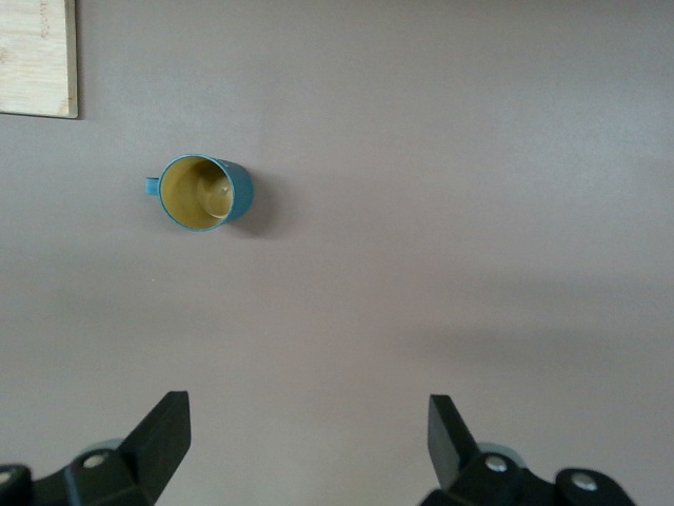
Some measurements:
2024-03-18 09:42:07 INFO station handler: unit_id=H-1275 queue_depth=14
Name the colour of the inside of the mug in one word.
Yellow
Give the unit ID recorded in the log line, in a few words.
H-1275
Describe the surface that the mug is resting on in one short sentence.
It is a smooth, plain, light grey surface.
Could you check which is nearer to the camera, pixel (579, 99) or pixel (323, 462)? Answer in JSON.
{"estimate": "pixel (579, 99)"}
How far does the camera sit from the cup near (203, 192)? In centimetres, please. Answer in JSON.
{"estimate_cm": 52.1}
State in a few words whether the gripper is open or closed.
It is open.
